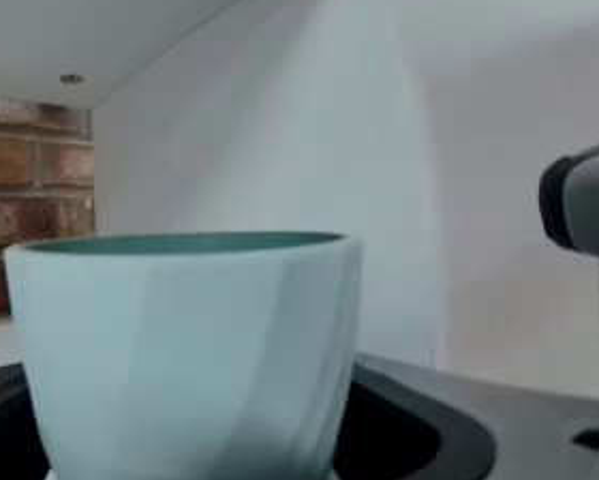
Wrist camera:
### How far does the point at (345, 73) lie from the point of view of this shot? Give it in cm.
~10.8 cm

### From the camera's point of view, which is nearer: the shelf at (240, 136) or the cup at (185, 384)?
The cup

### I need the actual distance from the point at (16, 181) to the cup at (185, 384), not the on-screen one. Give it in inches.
~11.6 in

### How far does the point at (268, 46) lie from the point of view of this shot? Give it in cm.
~12.1 cm

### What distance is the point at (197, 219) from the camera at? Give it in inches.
~6.1 in

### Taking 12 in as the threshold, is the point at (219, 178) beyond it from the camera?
No

